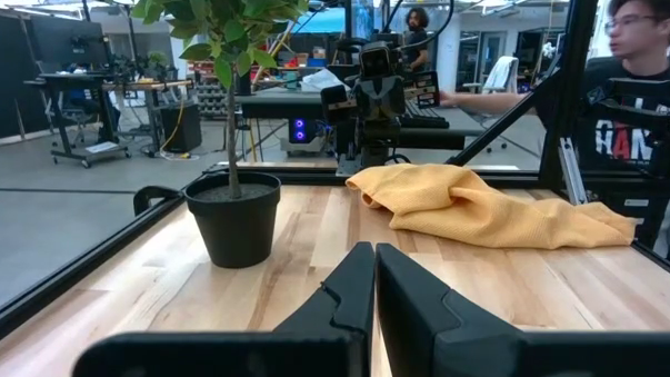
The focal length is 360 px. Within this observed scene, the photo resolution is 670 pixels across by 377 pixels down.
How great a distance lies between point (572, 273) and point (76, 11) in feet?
19.440

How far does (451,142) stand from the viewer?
1.138 metres

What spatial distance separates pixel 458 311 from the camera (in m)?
0.064

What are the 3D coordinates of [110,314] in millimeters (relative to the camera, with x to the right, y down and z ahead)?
(-258, 145, 413)

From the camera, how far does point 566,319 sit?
0.399 meters

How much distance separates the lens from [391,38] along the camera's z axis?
0.615 meters

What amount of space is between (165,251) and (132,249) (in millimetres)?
53

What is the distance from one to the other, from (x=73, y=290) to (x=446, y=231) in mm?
528

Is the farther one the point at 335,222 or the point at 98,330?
the point at 335,222

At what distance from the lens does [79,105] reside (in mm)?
4549

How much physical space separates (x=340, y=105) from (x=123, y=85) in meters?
4.677

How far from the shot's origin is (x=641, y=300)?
430mm

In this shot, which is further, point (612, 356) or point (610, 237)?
point (610, 237)

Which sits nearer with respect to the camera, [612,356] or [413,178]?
[612,356]

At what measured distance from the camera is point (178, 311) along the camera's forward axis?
0.416m

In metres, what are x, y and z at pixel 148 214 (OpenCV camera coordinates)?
(-0.328, 0.045, 0.636)

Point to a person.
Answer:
(633, 56)

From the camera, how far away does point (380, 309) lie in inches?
3.67
